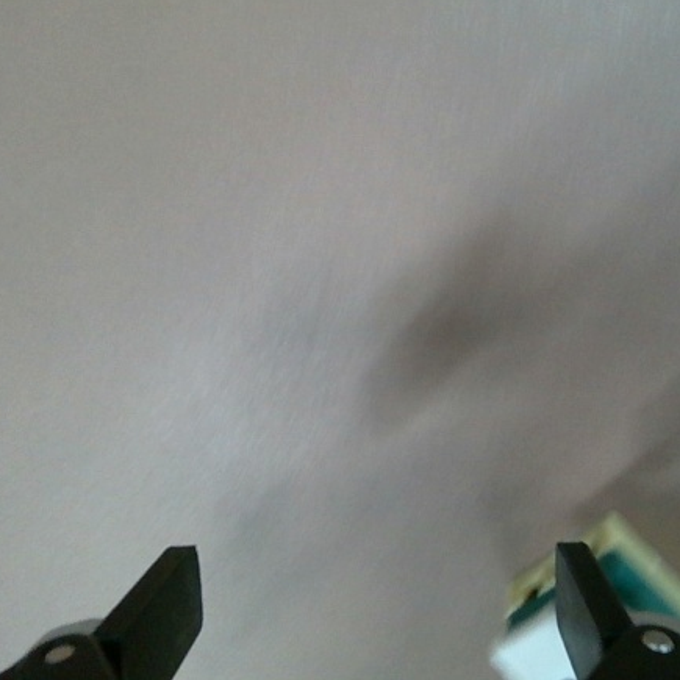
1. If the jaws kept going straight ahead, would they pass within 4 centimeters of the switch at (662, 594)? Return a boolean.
false
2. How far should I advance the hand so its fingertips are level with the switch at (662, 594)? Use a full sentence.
Along the gripper's pointing direction, the switch at (662, 594) lies ahead of the fingertips by 0.4 inches.
